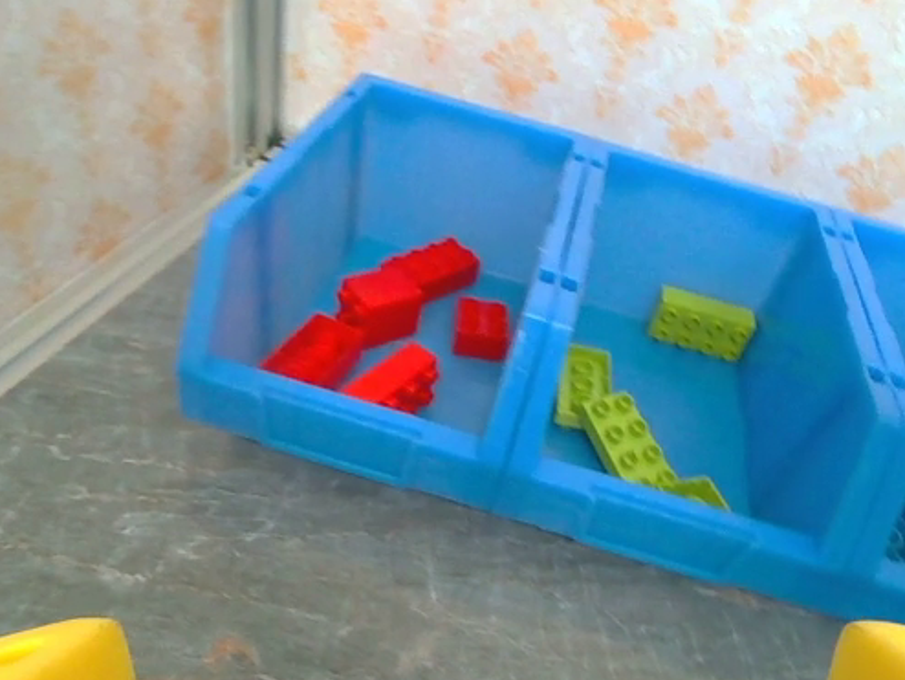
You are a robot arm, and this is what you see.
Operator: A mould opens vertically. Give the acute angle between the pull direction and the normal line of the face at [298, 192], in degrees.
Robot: 88 degrees
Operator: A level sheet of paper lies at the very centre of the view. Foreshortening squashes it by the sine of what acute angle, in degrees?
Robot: 38 degrees
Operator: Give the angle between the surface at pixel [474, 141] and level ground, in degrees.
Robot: 87 degrees
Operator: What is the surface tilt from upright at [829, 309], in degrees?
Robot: 2 degrees
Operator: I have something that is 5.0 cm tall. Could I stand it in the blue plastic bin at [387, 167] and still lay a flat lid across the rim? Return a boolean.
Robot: true
